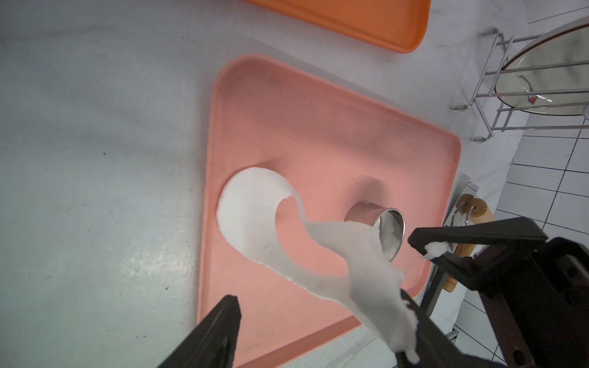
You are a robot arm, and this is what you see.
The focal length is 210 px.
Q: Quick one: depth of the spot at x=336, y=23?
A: 0.182 m
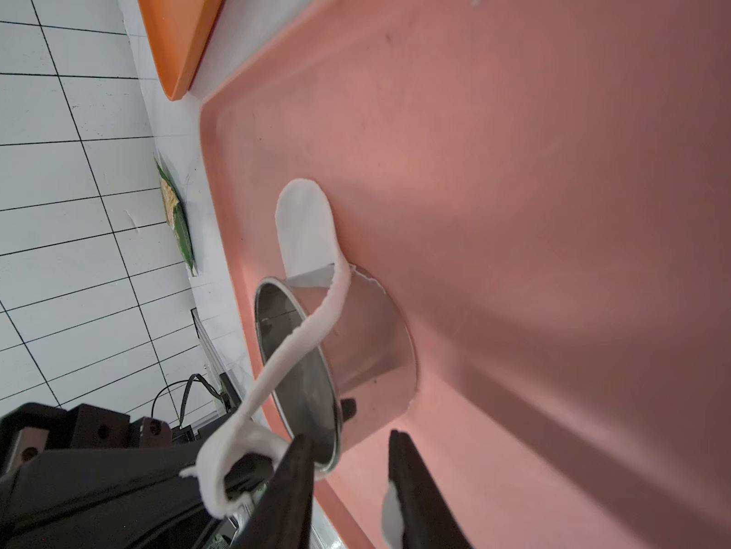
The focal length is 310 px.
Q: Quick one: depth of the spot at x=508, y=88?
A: 0.070 m
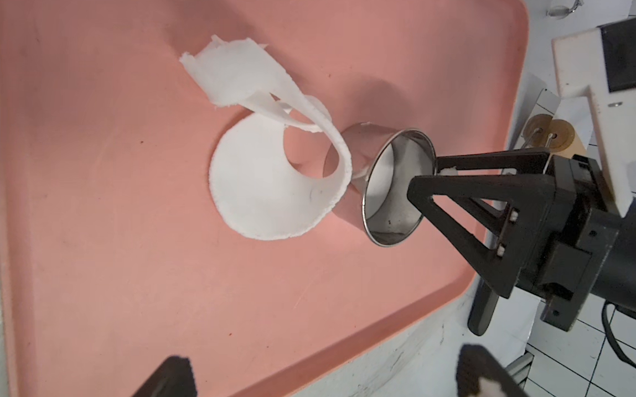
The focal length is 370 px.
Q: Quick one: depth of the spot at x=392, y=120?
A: 0.269 m
